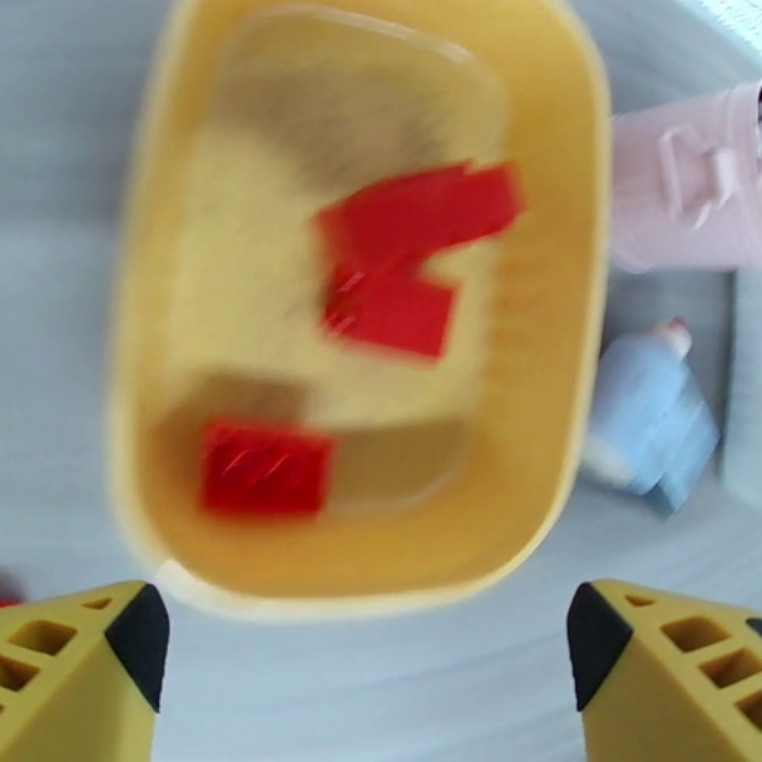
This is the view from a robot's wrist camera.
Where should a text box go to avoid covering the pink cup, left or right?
left
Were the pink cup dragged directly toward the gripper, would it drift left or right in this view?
left
